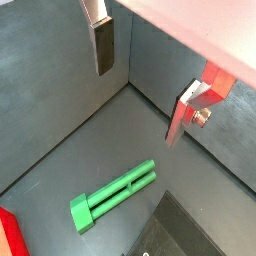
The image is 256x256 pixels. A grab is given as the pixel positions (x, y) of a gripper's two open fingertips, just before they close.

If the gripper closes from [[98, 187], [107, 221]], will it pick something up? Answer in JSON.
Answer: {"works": true}

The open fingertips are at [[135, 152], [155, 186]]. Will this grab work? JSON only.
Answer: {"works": false, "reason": "off_balance"}

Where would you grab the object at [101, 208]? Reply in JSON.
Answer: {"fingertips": [[111, 179], [123, 209]]}

